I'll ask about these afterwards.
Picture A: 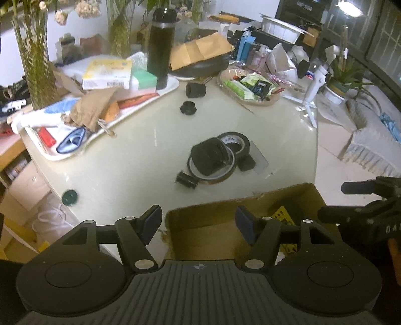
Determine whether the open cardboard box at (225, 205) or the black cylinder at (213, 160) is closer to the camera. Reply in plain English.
The open cardboard box is nearer the lens.

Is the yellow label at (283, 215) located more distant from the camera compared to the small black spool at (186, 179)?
no

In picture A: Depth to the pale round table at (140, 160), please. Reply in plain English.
It's roughly 0.337 m from the lens.

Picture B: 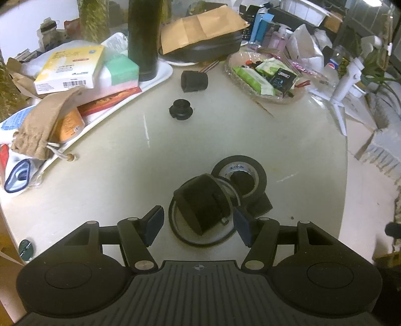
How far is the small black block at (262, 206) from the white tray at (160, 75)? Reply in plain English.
I'd say 0.334 m.

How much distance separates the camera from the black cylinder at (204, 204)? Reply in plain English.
That's 0.178 m.

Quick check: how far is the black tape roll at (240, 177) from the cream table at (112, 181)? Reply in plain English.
Approximately 0.173 m.

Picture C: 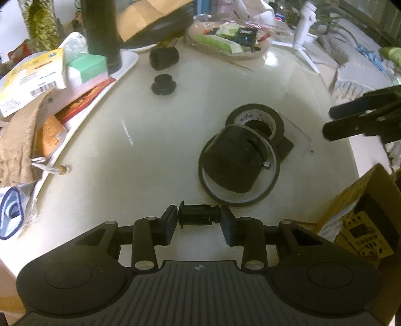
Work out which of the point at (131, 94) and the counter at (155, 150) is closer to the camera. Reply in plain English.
Pretty sure it's the counter at (155, 150).

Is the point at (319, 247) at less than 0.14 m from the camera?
yes

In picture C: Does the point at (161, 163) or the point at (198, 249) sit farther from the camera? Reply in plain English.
The point at (161, 163) is further.

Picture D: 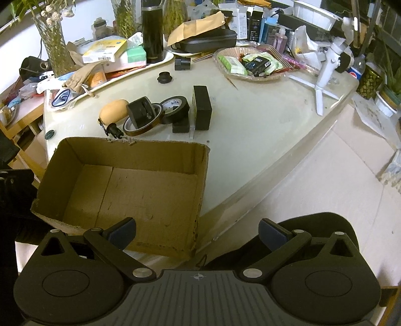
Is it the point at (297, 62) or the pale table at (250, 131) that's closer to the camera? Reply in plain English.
The pale table at (250, 131), by the look of it.

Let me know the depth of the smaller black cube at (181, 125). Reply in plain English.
Roughly 0.347 m.

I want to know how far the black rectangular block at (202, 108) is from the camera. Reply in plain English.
It's about 0.318 m away.

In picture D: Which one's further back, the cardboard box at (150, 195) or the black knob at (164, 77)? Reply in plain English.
The black knob is more distant.

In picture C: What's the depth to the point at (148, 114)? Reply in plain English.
About 0.255 m from the camera.

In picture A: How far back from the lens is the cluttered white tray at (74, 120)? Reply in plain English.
Looks like 0.282 m.

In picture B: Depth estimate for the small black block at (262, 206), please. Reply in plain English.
Close to 0.235 m.

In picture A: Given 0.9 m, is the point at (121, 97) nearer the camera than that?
yes

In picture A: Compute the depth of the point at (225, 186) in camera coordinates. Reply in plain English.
Roughly 0.331 m from the viewpoint.

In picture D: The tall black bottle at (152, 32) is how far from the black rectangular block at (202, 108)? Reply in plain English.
Straight line: 0.360 m.

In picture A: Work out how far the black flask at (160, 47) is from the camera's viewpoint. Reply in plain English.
Looks like 0.408 m.

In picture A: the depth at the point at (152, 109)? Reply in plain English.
0.440 m.

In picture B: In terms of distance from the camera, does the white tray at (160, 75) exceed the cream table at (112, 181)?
yes

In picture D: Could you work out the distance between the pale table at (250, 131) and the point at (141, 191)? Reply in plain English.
Somewhere around 0.246 m.

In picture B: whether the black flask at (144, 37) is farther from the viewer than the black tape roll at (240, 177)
yes

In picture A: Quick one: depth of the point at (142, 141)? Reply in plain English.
About 0.365 m from the camera.

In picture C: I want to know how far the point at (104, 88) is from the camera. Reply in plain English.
It's roughly 0.253 m from the lens.

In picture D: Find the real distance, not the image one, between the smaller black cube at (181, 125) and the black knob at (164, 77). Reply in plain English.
approx 0.200 m

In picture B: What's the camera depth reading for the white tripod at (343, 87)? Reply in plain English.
Around 0.379 m.

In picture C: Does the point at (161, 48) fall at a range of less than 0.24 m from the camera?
no

